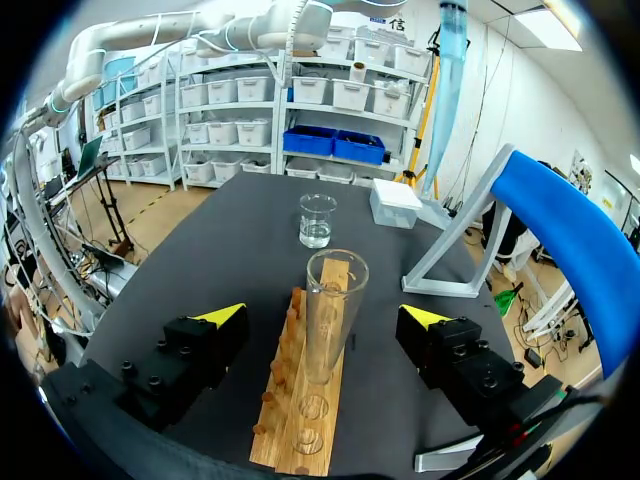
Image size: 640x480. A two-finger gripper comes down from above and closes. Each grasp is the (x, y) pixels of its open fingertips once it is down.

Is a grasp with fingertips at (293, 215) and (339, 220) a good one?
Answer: Yes

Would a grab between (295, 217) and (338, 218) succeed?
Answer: Yes

